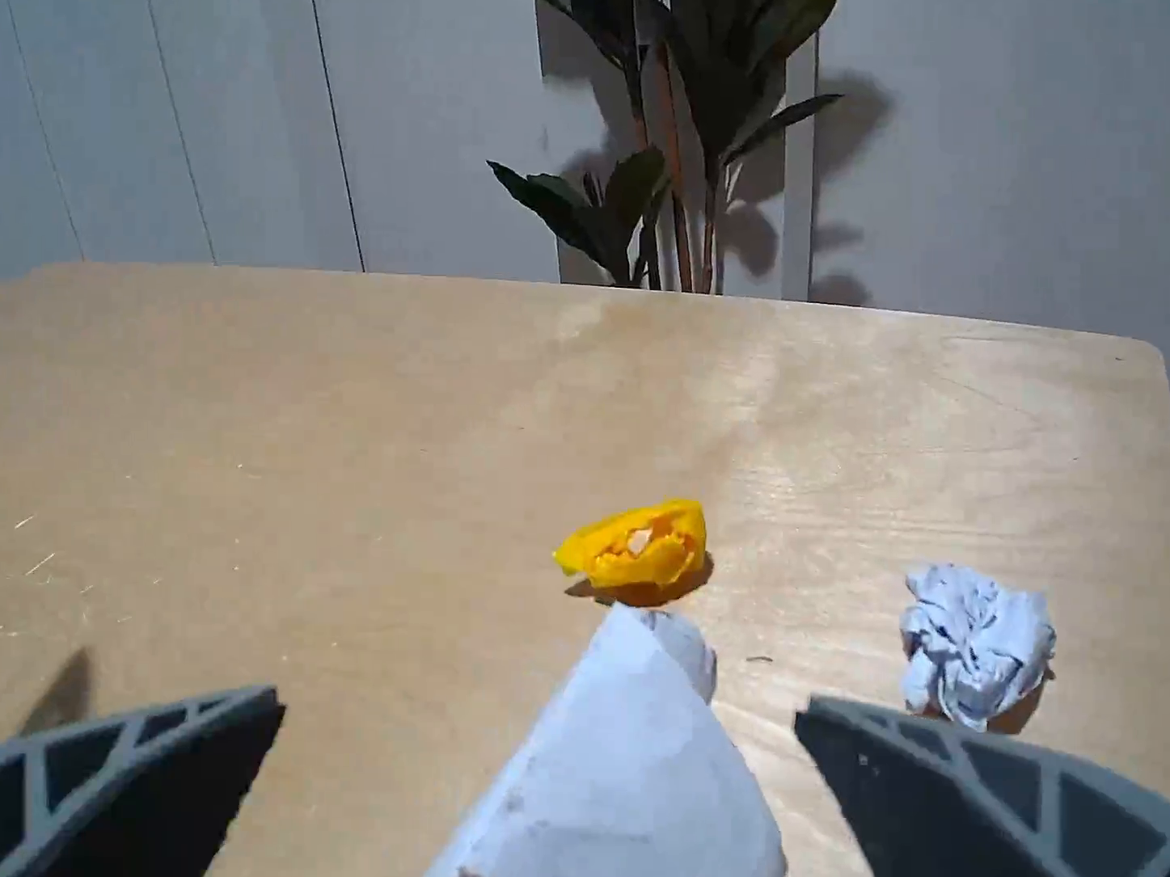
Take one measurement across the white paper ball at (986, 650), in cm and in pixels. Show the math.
True size ≈ 4.0 cm
Edges: (901, 636), (1051, 661)
Apparent size = √((1051 − 901)² + (661 − 636)²) = 152 px
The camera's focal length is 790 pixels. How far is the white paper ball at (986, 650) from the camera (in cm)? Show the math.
Depth = focal length × true size / apparent size = 790 × 4.0 / 152 = 20.8 cm
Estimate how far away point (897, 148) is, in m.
1.41
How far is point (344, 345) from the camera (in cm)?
54.3
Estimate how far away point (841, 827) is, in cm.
18.2
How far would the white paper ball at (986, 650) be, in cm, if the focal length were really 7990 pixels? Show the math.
Depth = focal length × true size / apparent size = 7990 × 4.0 / 152 = 210.3 cm
